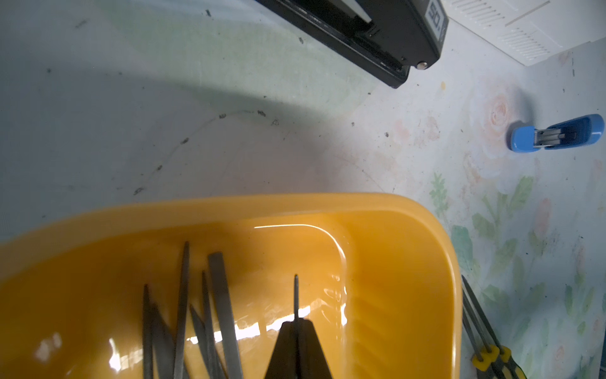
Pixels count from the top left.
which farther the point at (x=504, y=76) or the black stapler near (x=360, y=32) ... point at (x=504, y=76)
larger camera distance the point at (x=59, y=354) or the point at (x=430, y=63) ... point at (x=430, y=63)
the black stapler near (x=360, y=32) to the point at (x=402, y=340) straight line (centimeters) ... 16.8
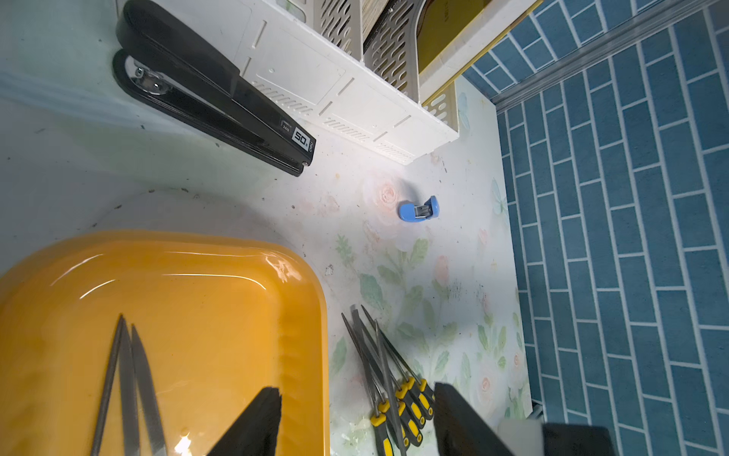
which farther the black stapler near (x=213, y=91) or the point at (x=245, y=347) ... point at (x=245, y=347)
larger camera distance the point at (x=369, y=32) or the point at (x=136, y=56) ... point at (x=369, y=32)
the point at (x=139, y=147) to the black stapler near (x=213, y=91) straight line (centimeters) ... 7.0
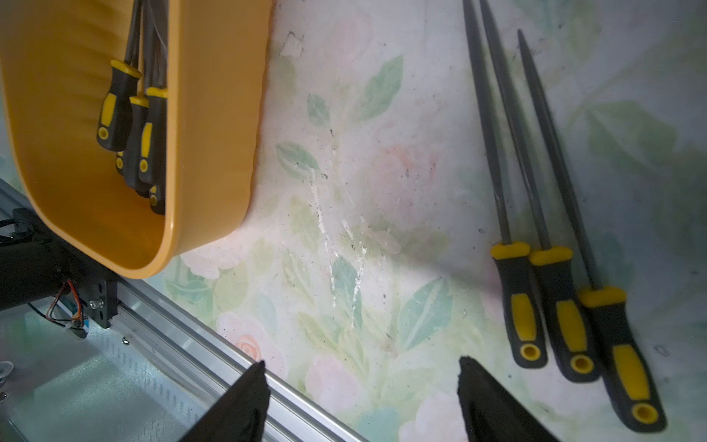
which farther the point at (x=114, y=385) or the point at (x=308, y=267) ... point at (x=114, y=385)
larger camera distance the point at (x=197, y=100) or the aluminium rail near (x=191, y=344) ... aluminium rail near (x=191, y=344)
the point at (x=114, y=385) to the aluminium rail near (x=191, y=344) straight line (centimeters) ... 18.5
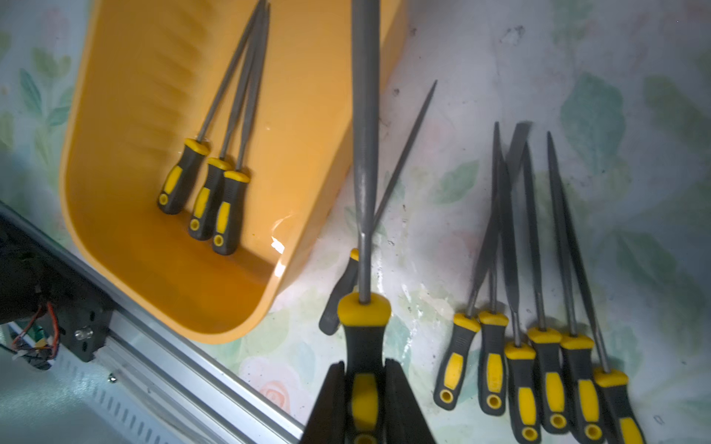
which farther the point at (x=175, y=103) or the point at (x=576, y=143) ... point at (x=175, y=103)
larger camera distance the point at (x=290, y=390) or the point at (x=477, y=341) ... point at (x=290, y=390)
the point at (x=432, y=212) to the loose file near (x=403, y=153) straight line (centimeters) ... 4.2
